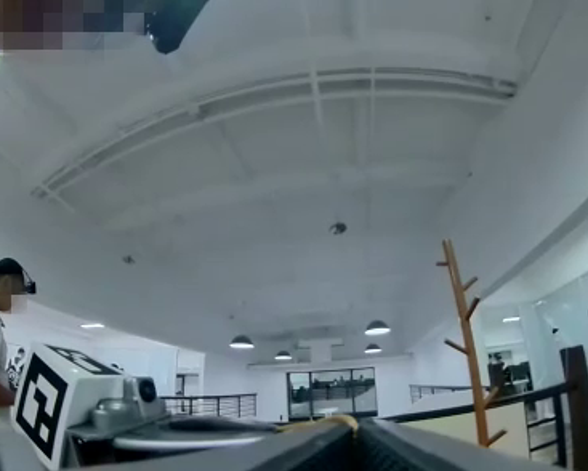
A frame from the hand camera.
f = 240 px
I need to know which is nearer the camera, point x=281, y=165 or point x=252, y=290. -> Point x=281, y=165.
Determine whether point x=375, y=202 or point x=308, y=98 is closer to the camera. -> Point x=308, y=98.
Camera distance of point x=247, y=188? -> 321 centimetres.
